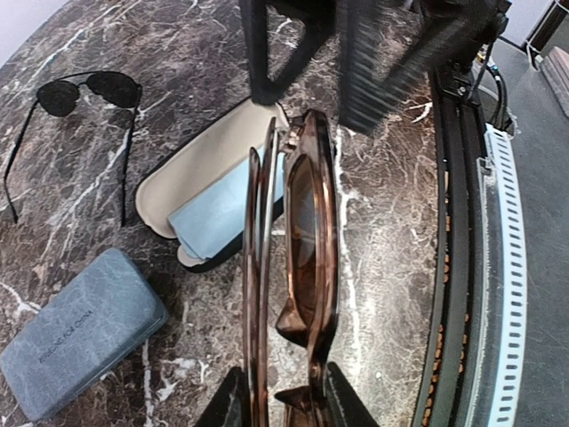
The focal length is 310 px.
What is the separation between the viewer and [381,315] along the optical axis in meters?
0.236

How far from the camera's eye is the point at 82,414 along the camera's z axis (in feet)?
0.595

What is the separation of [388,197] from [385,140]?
0.070 metres

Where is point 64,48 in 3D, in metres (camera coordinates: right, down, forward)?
(-0.341, -0.266, 0.356)

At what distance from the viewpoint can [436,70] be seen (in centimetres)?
36.3

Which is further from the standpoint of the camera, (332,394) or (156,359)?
(156,359)

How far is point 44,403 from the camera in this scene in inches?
6.02

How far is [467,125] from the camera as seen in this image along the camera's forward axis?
1.091ft

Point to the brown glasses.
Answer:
(302, 231)

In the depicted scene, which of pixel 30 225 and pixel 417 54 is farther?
pixel 30 225

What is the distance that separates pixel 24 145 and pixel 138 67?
0.583 feet

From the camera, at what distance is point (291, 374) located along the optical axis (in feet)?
0.701

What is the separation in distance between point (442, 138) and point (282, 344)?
288 mm

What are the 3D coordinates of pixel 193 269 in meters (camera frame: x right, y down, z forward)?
(-0.057, 0.037, 0.200)

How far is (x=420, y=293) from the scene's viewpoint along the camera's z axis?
245 millimetres

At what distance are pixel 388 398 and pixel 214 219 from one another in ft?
0.677

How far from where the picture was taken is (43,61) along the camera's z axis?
0.344m

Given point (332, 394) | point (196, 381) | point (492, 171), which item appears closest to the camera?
point (332, 394)
